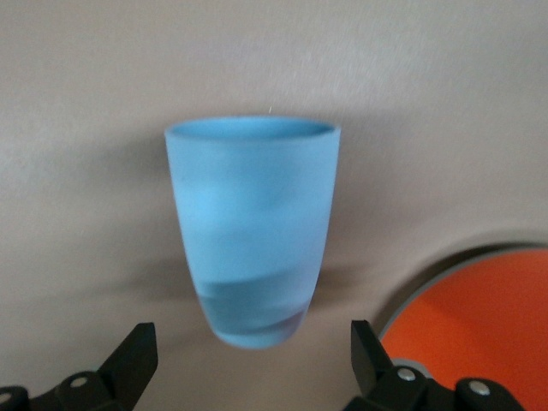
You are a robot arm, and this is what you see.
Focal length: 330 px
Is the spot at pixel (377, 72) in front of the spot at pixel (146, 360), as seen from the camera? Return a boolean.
False
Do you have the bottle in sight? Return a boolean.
False
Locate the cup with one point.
(252, 230)
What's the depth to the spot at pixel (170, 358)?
22.9 centimetres
